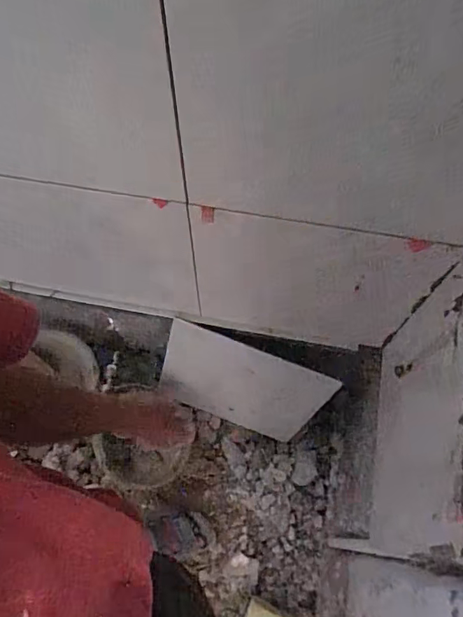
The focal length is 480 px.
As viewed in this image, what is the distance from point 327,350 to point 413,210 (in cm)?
45.5

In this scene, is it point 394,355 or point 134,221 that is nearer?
point 134,221

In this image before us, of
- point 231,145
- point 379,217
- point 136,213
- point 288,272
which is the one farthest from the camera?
point 288,272

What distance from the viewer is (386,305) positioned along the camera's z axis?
873 mm

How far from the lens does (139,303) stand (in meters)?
1.049

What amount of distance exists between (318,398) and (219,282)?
451 mm

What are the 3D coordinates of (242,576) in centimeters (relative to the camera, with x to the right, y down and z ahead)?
(3.1, 71.0, 122.2)

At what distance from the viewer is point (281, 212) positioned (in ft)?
2.227

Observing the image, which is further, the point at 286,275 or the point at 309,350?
the point at 309,350

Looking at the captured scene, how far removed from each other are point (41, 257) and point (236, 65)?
25.51 inches

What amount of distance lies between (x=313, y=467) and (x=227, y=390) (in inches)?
14.40

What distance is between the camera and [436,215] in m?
0.642

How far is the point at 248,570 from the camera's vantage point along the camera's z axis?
1.220 meters

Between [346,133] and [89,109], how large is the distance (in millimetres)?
290

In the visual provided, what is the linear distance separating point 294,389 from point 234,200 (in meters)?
0.636

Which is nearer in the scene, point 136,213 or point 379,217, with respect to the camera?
point 379,217

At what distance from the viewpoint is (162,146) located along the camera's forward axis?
0.587 meters

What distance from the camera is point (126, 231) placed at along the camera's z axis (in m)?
0.810

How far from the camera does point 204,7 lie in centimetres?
33.7

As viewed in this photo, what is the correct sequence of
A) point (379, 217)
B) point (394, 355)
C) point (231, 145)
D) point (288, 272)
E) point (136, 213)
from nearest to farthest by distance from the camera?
point (231, 145)
point (379, 217)
point (136, 213)
point (288, 272)
point (394, 355)

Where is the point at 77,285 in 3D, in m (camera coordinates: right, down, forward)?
(-0.331, -0.049, 1.023)

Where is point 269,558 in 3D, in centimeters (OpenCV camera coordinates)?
(10.5, 70.1, 129.7)

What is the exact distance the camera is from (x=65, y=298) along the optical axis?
108.4 cm
